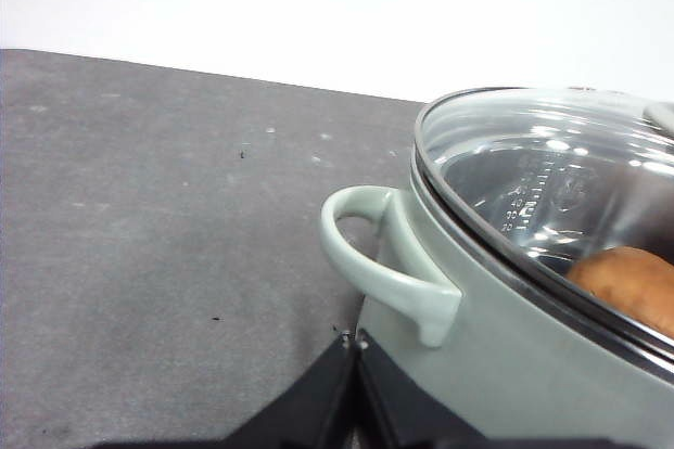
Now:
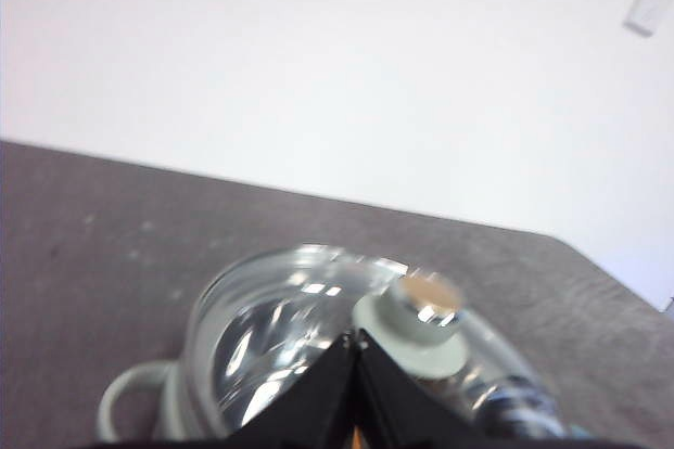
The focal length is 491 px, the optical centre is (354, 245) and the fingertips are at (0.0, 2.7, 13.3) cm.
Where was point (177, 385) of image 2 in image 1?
[408, 206]
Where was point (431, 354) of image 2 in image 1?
out of view
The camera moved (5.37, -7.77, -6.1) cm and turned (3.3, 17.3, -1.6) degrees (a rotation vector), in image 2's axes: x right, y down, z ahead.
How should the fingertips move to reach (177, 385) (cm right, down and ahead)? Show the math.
Match in image 1: (408, 206)
Lens distortion: small
Corrected for the turn = (408, 206) rotated by (-3.3, -17.3, 1.6) degrees = (259, 234)
Shift in y = 234 - 385 = -151 px
Pixels from centre = 234 - 245 = -11 px
Depth = (focal length · move down - pixels from centre · move ahead) / shift = (491 · (-7.77) - (-11) · (-6.1)) / (-151) = (-3815.07 - 67.1) / (-151) = -3882.17 / (-151) = 25.7 cm
Right of the camera = (x - centre x) · depth / focal length = (177 - 354) · 25.7 / 491 = -9.3 cm
Down from the camera = (y - centre y) · depth / focal length = (385 - 245) · 25.7 / 491 = 7.3 cm
Offset = (right, down, depth) - fingertips = (-9.3, 7.3, 25.7) - (0.0, 2.7, 13.3) = (-9.3, 4.6, 12.4) cm
Between the fingers? no
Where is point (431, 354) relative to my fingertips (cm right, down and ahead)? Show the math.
Match in image 1: out of view, so can't triangulate
Depth ≈ 26.3 cm
Right of the camera = (x - centre x) · depth / focal length = (431 - 354) · 26.3 / 491 = 4.1 cm
Down from the camera = (y - centre y) · depth / focal length = (354 - 245) · 26.3 / 491 = 5.8 cm
Offset = (right, down, depth) - fingertips = (4.1, 5.8, 26.3) - (0.0, 2.7, 13.3) = (4.1, 3.1, 13.0) cm
Between the fingers? no
